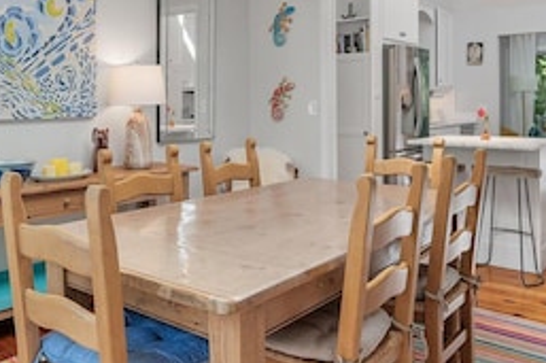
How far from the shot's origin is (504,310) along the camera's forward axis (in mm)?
3553

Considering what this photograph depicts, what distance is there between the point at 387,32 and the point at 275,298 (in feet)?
13.7

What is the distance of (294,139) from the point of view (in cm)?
477

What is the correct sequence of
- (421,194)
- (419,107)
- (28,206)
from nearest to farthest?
(421,194) < (28,206) < (419,107)

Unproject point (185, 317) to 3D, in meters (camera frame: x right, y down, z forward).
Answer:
(-0.23, 0.33, 1.53)

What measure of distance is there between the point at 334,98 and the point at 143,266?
11.0 ft

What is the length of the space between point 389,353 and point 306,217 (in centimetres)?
51

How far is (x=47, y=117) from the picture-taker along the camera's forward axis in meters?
3.39

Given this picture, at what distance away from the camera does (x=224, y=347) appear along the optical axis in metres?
1.42

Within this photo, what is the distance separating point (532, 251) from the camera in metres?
4.30

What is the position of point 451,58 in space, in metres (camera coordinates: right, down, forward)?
(2.40, -1.73, 8.37)

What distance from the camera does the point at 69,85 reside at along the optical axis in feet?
11.4

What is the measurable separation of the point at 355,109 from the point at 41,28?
2723 mm

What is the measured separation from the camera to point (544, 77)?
327 inches

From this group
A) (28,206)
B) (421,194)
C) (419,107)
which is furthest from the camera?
(419,107)

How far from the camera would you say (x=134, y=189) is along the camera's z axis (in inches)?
87.2

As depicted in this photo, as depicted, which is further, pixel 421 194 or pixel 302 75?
pixel 302 75

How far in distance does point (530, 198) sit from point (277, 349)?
302 centimetres

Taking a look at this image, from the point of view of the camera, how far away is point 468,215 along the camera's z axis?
8.20 feet

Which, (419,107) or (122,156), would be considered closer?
(122,156)

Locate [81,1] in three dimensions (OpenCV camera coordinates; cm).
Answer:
(-119, -112, 350)

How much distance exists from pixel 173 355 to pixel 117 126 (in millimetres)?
2569
